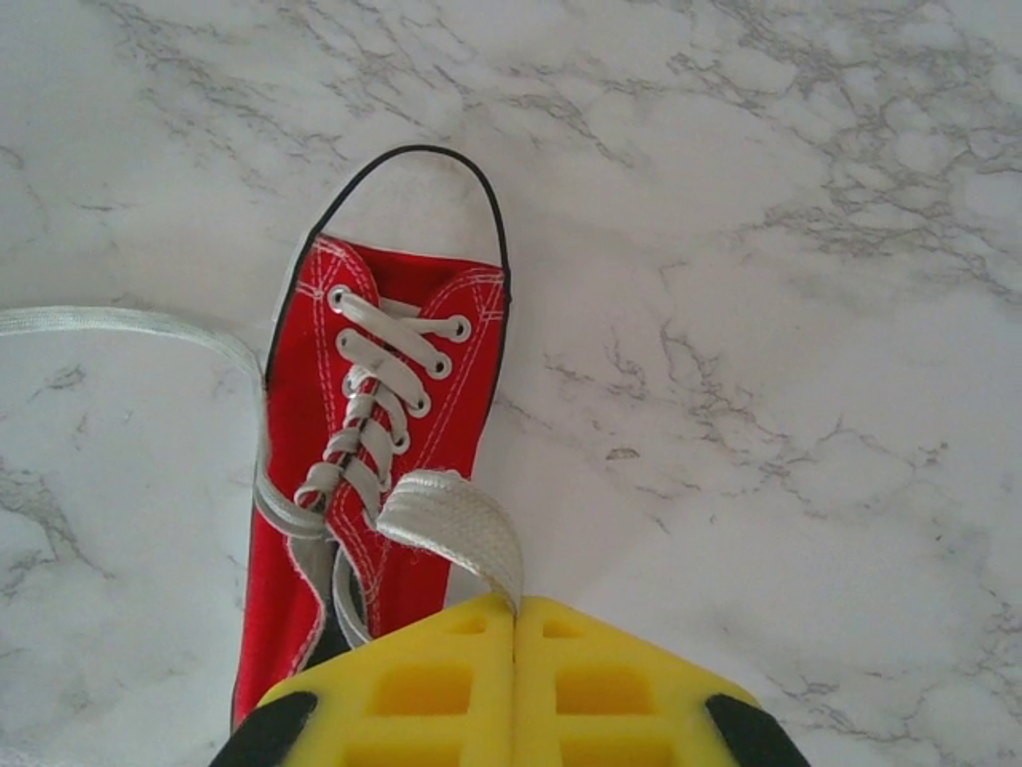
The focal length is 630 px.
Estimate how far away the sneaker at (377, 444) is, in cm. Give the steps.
Physical size ≈ 7.4 cm
Edges: (269, 419), (472, 467)
Apparent size = √((472 − 269)² + (467 − 419)²) = 209 px
Depth = focal length × physical size ÷ apparent size = 630 × 7.4 ÷ 209 = 22.3 cm
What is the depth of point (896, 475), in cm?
28.8
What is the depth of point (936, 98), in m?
0.324
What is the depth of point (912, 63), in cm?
32.6
